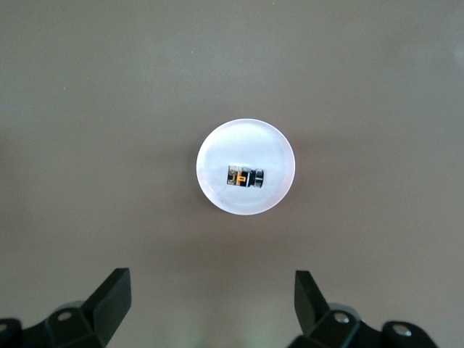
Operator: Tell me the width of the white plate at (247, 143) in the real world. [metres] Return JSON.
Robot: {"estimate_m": 0.183}
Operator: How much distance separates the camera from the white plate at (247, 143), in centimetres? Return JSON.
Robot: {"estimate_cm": 52.6}
